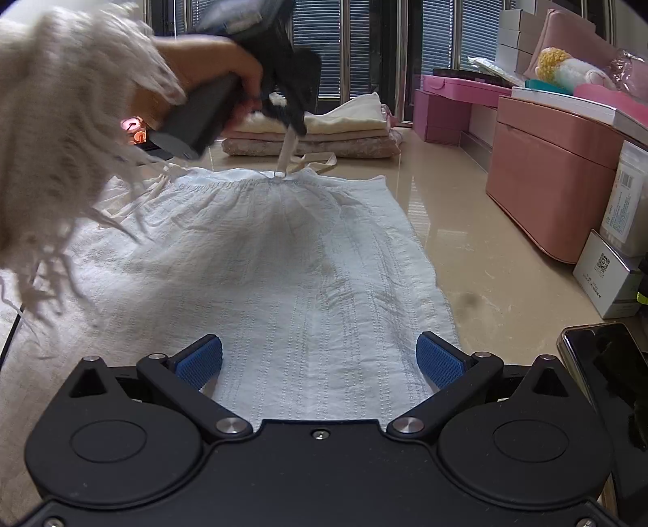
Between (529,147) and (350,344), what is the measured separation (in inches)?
9.83

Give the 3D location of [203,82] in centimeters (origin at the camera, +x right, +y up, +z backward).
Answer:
(-7.7, 12.0, -16.3)

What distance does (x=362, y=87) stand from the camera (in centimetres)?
66.4

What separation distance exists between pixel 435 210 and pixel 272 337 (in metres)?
0.21

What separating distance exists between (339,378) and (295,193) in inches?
7.99

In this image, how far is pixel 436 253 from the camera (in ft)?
0.73

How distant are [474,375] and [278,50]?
23.7 cm

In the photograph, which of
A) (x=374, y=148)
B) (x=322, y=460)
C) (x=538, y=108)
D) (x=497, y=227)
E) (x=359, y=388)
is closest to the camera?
(x=322, y=460)

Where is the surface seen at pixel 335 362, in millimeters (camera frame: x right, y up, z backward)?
(8, -47, -139)

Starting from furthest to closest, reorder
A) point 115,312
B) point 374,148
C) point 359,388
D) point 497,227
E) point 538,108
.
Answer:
point 374,148, point 497,227, point 538,108, point 115,312, point 359,388

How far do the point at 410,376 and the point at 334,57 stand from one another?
2.429 feet

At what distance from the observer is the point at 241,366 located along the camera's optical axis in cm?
13.8

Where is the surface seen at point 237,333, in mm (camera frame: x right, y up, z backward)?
(-44, -38, -156)

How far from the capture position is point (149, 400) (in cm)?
7.5

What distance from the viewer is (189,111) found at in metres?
0.16

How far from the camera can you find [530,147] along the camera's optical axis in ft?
0.71

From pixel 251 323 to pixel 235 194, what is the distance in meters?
0.18

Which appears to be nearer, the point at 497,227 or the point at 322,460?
the point at 322,460

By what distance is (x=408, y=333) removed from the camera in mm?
147

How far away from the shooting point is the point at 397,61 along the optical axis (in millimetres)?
555

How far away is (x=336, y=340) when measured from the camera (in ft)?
0.49

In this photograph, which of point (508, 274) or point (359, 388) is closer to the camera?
point (359, 388)

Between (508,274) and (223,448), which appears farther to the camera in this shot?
(508,274)
